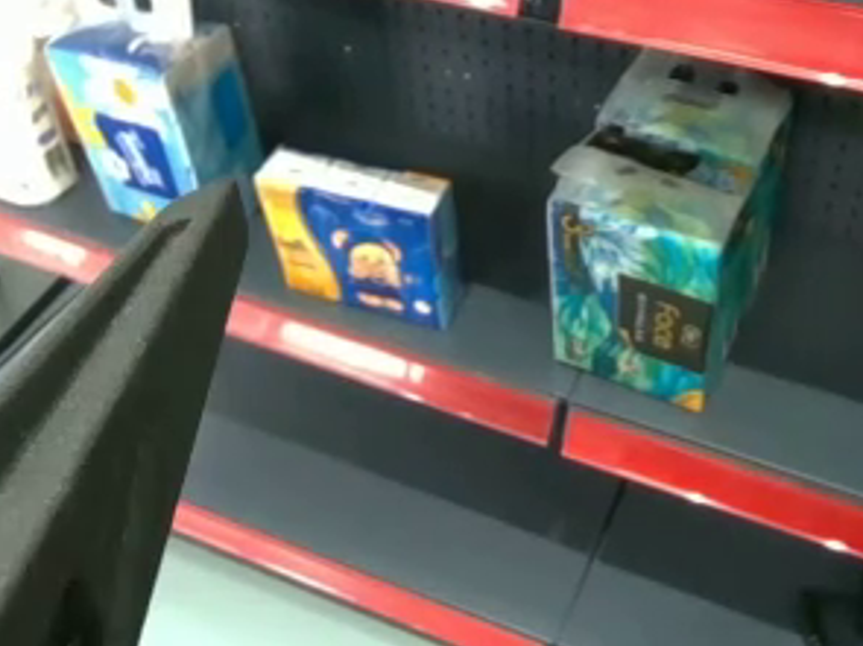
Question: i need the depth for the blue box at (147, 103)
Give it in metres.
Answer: 0.773 metres

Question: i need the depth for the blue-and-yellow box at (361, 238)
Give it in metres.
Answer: 0.754 metres

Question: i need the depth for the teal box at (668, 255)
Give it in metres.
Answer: 0.653 metres

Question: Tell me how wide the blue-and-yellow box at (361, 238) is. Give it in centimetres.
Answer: 15.7 centimetres

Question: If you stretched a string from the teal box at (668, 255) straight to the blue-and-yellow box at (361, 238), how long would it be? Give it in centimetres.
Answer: 25.0 centimetres

